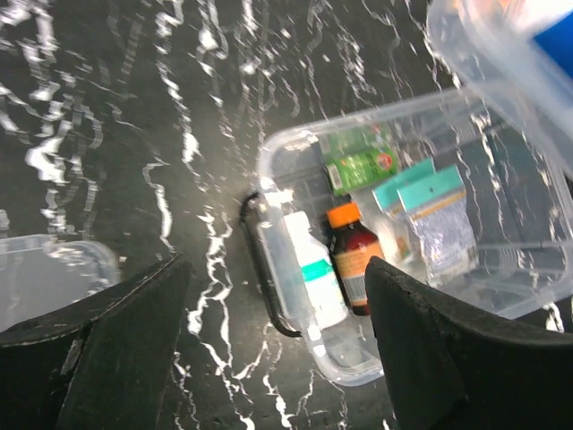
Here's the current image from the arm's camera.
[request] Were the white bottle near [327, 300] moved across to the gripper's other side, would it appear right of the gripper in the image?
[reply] No
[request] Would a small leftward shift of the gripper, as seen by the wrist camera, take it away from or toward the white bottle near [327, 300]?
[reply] Away from
